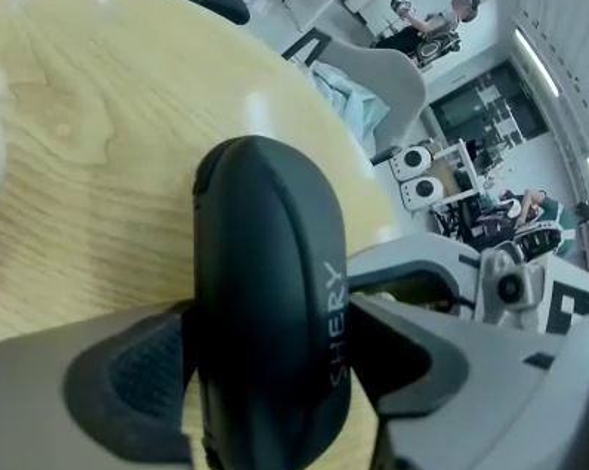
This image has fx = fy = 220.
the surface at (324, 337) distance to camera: 9.4 cm
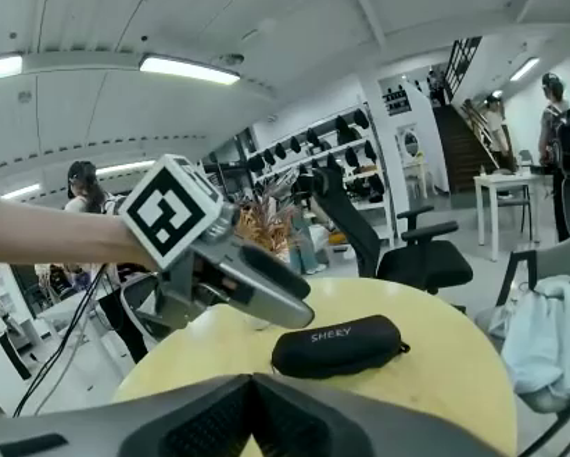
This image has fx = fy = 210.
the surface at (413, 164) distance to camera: 430.9 cm
